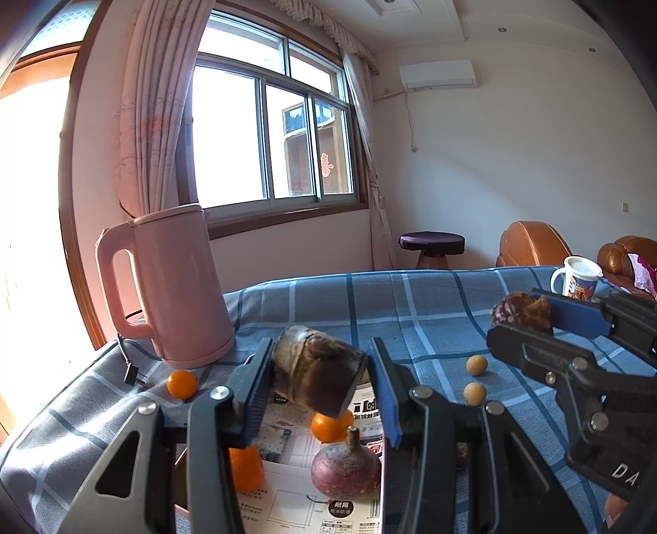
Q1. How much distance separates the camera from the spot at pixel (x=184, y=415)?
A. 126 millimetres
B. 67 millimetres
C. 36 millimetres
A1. B

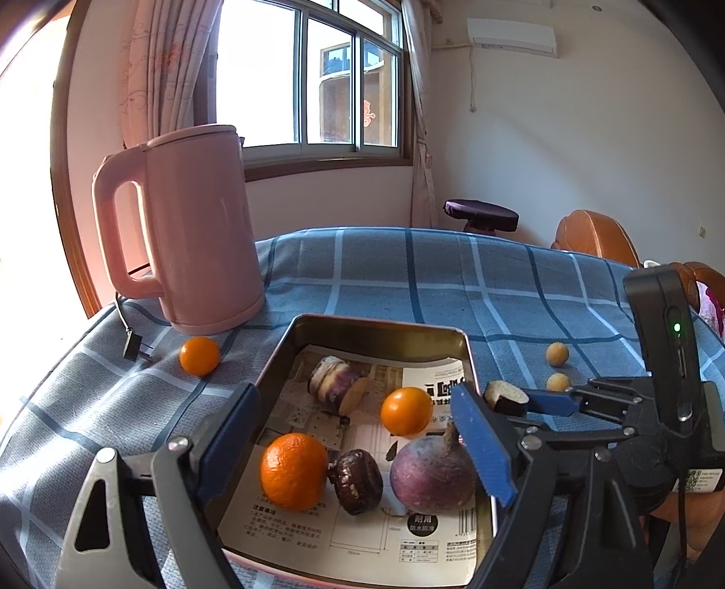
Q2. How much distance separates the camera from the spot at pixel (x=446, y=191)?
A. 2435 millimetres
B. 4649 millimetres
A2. A

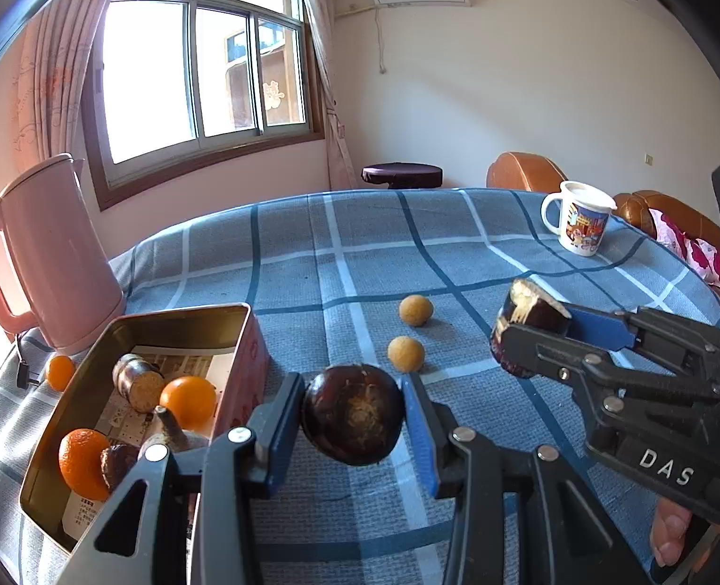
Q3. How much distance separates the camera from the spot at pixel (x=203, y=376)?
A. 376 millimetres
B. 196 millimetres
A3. B

